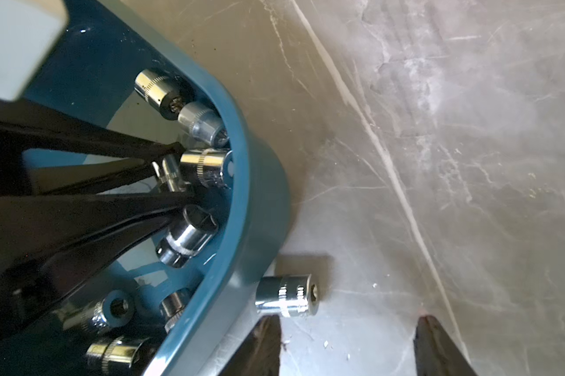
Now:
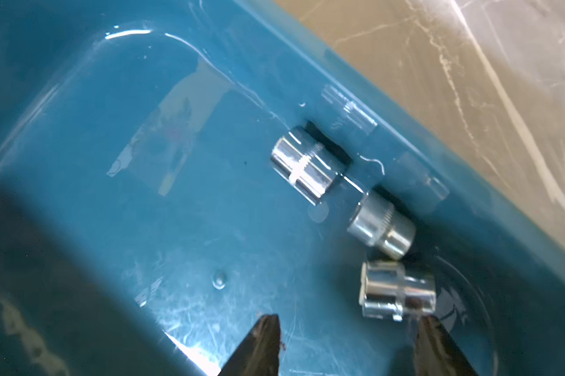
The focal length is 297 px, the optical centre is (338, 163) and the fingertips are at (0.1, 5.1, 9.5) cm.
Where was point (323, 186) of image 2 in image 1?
[162, 96]
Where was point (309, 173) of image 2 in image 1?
[154, 92]
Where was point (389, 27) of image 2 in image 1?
[238, 3]
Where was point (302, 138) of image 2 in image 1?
[155, 74]
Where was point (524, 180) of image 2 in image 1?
[326, 91]
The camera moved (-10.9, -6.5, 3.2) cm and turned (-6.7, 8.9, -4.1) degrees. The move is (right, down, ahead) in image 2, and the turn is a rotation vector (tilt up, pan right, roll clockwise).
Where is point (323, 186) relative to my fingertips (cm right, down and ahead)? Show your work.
In image 1: (162, 96)
Lens distortion: small
Without the rotation = (162, 96) rotated by (6.7, -8.9, 4.1) degrees = (91, 31)
Shift in x = 91 − 323 = -232 px
Pixels from centre = 91 − 338 = -247 px
Depth = (focal length × move right − pixels from centre × move ahead) ÷ shift = (297 × (-10.9) − (-247) × 3.2) ÷ (-232) = (-3237.3 − (-790.4)) ÷ (-232) = -2446.9 ÷ (-232) = 10.5 cm
Right of the camera = (x − centre x) × depth ÷ focal length = (323 − 338) × 10.5 ÷ 297 = -0.5 cm
Down from the camera = (y − centre y) × depth ÷ focal length = (186 − 163) × 10.5 ÷ 297 = 0.8 cm
From the fingertips = (right, down, depth) − fingertips = (-0.5, 0.8, 10.5) − (0.1, 5.1, 9.5) = (-0.6, -4.3, 1.0) cm
Would closing now pinch that exact spot? no
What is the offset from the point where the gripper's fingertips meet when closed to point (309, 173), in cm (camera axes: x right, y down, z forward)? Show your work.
In image 1: (154, 92)
Lens distortion: small
Without the rotation = (154, 92) rotated by (6.7, -8.9, 4.1) degrees = (81, 25)
Shift in x = 81 − 309 = -228 px
Pixels from centre = 81 − 338 = -257 px
Depth = (focal length × move right − pixels from centre × move ahead) ÷ shift = (297 × (-10.9) − (-257) × 3.2) ÷ (-228) = (-3237.3 − (-822.4)) ÷ (-228) = -2414.9 ÷ (-228) = 10.6 cm
Right of the camera = (x − centre x) × depth ÷ focal length = (309 − 338) × 10.6 ÷ 297 = -1.0 cm
Down from the camera = (y − centre y) × depth ÷ focal length = (173 − 163) × 10.6 ÷ 297 = 0.4 cm
From the fingertips = (right, down, depth) − fingertips = (-1.0, 0.4, 10.6) − (0.1, 5.1, 9.5) = (-1.1, -4.7, 1.1) cm
Would closing now pinch that exact spot? no
